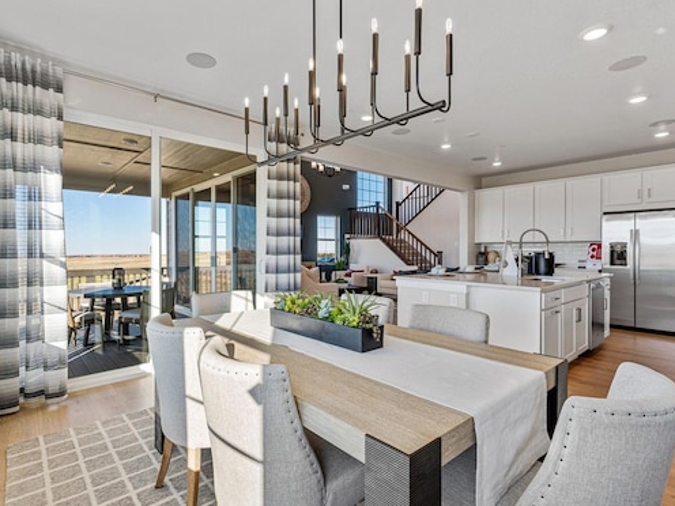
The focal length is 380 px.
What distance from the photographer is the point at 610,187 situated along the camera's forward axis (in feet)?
20.1

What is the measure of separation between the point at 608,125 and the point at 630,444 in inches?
199

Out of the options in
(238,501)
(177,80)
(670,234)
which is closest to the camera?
(238,501)

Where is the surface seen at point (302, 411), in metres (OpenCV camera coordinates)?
(-0.12, 0.53, 1.26)

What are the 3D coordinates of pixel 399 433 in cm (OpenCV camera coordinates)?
(16, 48, 102)

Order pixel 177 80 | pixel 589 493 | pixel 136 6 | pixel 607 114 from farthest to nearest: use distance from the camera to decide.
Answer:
1. pixel 607 114
2. pixel 177 80
3. pixel 136 6
4. pixel 589 493

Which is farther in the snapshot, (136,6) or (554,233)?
(554,233)

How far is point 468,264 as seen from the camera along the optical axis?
7525 millimetres

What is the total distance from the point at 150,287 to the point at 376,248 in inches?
307

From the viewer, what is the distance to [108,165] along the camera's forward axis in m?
3.43

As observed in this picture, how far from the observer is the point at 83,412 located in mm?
2709

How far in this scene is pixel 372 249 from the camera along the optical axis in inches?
427

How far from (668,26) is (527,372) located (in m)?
2.70

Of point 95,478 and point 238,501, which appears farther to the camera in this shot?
point 95,478

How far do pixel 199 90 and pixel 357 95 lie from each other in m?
1.49

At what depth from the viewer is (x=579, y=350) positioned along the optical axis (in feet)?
13.7

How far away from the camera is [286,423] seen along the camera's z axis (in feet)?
3.61

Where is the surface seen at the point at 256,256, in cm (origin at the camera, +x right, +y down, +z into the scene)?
(-96, 4, 443)

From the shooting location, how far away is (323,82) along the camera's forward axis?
11.3ft

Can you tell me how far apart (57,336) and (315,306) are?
2.17 meters

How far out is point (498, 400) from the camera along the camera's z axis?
1.24 meters

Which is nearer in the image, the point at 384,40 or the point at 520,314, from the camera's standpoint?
the point at 384,40

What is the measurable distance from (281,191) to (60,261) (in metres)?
2.30
